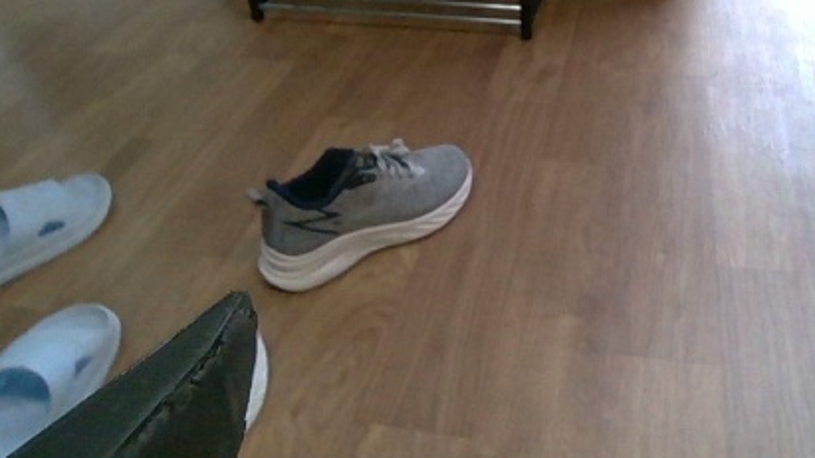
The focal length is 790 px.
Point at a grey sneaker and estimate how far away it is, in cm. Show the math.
Position in the image: (371, 199)
Endpoints: (262, 246), (461, 152)
Size in the image = √((461 − 262)² + (246 − 152)²) = 220 px
Actual size ≈ 24.5 cm
Distance = focal length × actual size / size in the image = 790 × 24.5 / 220 = 88.0 cm
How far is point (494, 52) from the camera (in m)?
1.291
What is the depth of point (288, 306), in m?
0.801
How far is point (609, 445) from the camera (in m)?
0.661
